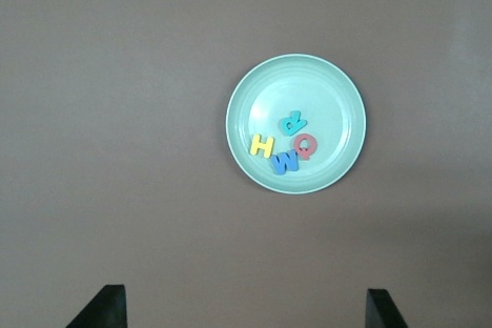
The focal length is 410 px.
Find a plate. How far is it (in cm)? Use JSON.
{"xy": [293, 98], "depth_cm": 59.8}
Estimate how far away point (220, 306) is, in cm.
62.8
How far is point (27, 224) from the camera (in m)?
0.629
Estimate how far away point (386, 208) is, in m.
0.610
